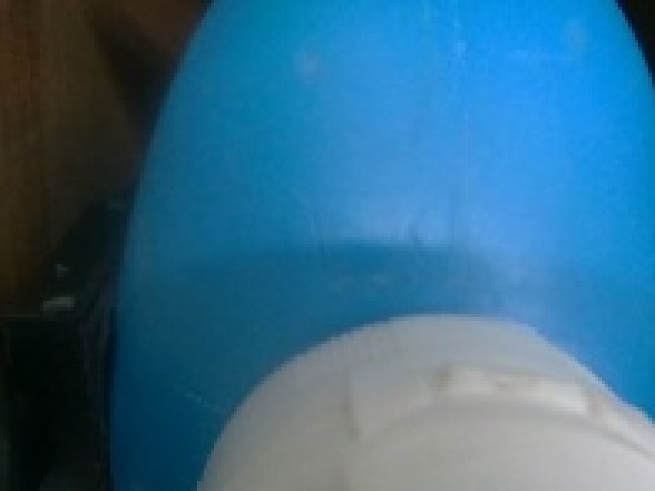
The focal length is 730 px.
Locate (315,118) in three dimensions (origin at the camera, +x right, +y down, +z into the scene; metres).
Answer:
(-0.001, -0.011, 0.065)

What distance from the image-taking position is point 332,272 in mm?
64

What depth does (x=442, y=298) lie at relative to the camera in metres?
0.07

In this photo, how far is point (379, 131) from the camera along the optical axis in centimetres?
6.4

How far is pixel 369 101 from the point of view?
0.06 metres

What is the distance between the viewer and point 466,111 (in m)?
0.07

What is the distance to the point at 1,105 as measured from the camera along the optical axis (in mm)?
70

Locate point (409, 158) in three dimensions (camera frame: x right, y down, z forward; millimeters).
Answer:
(7, -8, 64)

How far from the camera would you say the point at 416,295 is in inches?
2.54

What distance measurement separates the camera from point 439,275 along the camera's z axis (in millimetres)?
65

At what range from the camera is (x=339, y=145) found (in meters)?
0.06
